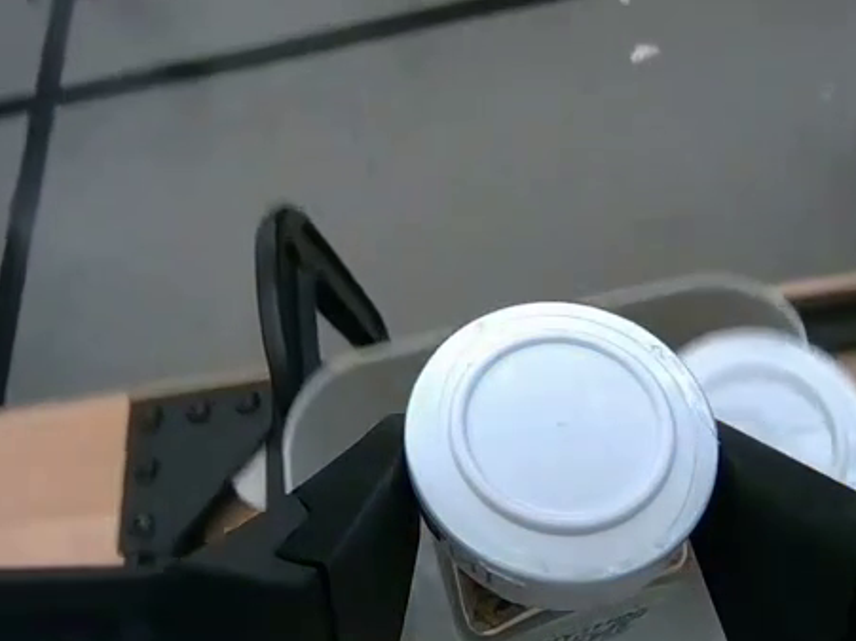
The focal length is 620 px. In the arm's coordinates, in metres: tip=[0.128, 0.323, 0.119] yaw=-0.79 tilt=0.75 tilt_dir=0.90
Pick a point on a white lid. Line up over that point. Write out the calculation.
White lid: at (564, 440)
Going straight down, the gripper lands at: (543, 451)
Offset right in the picture ≈ 0.004 m
Offset up in the picture ≈ -0.004 m
Picture right, in the arm's axes = (cos(yaw), sin(yaw)) = (cos(-0.79), sin(-0.79)) = (0.704, -0.710)
Picture up, in the arm's axes = (-sin(yaw), cos(yaw)) = (0.710, 0.704)
Move = offset right · picture right + offset up · picture up = 0.004 · (0.704, -0.710) + (-0.004) · (0.710, 0.704) = (0.000, -0.006) m
New position = tip + move = (0.128, 0.323) + (0.000, -0.006) = (0.128, 0.317) m
Distance to move = √(0.000² + (-0.006)²) = 0.006 m
Already lined up (within 0.02 m)? 0.006 < 0.02, so yes
